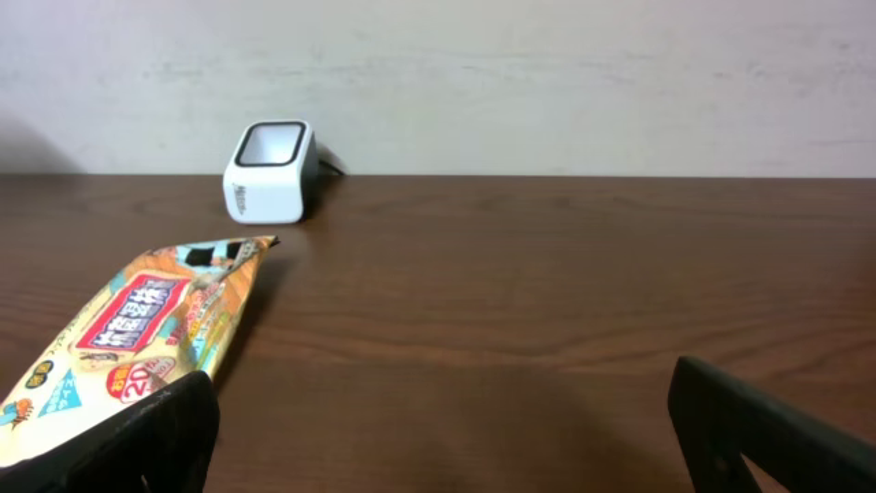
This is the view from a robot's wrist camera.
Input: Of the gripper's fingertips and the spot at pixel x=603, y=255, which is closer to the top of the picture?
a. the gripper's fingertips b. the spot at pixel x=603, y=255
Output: b. the spot at pixel x=603, y=255
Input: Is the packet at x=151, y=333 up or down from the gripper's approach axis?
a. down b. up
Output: a. down
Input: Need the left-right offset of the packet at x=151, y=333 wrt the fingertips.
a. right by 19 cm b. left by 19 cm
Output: b. left by 19 cm
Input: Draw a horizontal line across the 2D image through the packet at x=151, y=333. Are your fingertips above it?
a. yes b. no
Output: b. no
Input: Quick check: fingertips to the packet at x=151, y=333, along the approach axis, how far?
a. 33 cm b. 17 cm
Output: b. 17 cm
